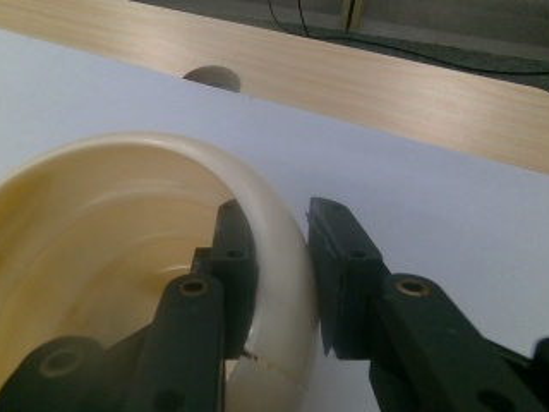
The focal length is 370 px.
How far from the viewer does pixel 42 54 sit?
27.3cm

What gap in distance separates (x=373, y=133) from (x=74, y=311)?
186mm

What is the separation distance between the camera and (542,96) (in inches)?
10.94

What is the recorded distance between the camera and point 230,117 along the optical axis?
0.776ft

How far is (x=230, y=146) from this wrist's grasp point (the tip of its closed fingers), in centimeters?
12.2

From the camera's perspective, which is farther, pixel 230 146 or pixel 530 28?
pixel 530 28

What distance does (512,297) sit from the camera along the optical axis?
6.95 inches

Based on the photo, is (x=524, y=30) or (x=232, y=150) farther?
(x=524, y=30)

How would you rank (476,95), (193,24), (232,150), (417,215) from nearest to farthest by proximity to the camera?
(417,215) < (232,150) < (476,95) < (193,24)

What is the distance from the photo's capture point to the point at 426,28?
4.819 ft

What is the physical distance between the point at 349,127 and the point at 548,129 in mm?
140

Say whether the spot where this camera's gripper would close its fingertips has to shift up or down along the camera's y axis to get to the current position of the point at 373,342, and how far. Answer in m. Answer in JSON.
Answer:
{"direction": "down", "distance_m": 0.019}

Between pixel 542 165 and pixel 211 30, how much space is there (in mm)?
269

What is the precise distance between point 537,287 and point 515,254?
0.055 feet

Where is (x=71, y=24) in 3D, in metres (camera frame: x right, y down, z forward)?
(-0.189, -0.168, 0.330)

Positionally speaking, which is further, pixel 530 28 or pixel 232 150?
pixel 530 28

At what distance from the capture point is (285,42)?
31.2 centimetres

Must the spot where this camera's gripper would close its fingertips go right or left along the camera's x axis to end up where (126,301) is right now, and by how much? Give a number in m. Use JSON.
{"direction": "left", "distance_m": 0.067}

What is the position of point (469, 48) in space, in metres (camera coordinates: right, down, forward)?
(0.719, -0.583, 1.432)

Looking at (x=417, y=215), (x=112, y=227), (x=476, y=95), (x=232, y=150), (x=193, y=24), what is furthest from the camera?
(x=193, y=24)

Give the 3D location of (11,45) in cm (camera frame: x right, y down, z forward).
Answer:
(-20.9, -12.8, 27.9)

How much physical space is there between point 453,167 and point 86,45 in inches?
12.11

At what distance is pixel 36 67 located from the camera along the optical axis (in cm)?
26.5

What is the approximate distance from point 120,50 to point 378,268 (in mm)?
318

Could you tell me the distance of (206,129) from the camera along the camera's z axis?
231mm

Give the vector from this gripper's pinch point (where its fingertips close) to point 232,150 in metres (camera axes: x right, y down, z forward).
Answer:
(-0.026, -0.040, 0.110)

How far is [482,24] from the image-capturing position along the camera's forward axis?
1.473 metres
